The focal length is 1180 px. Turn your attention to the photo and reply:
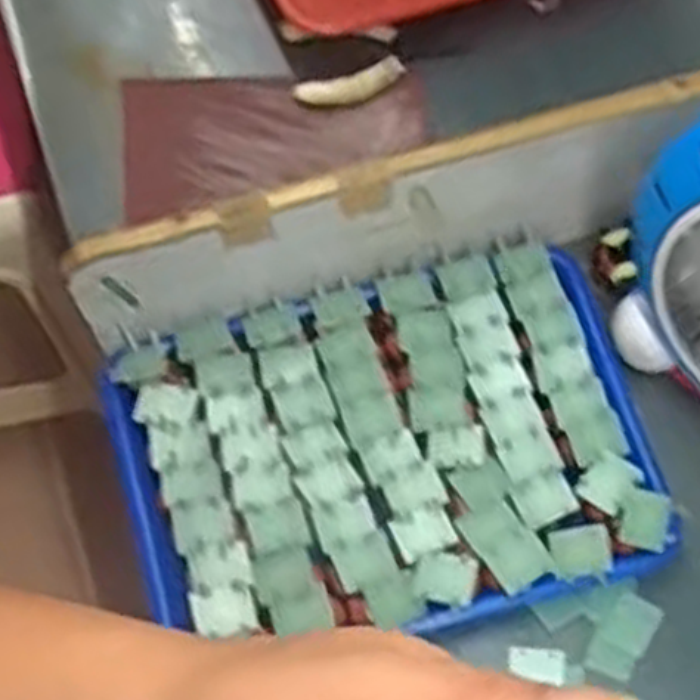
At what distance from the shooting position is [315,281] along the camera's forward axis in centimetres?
81.6

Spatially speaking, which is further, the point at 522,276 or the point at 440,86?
the point at 440,86

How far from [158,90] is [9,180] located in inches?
15.77

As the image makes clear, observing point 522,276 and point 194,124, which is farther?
point 194,124

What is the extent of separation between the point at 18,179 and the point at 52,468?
479 millimetres

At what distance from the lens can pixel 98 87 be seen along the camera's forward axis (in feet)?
3.238

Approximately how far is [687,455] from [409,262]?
235 millimetres

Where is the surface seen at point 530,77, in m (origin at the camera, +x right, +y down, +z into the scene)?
(0.148, -0.217, 0.985)

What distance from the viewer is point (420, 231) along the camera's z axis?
0.813 metres

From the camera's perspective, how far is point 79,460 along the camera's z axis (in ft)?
5.332

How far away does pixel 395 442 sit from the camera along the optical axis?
75.4cm

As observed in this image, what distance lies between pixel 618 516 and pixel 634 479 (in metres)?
0.026

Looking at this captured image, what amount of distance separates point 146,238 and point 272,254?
81mm

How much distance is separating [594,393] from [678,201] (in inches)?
5.53

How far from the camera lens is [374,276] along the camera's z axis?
83.0 centimetres

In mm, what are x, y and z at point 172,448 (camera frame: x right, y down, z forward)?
(-112, 64, 766)

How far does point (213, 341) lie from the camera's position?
80.3 cm

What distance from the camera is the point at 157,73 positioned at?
0.982 meters

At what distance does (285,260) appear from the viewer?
2.602ft

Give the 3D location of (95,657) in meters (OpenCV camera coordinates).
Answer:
(-0.068, 0.083, 0.317)

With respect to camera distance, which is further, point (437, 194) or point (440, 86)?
point (440, 86)
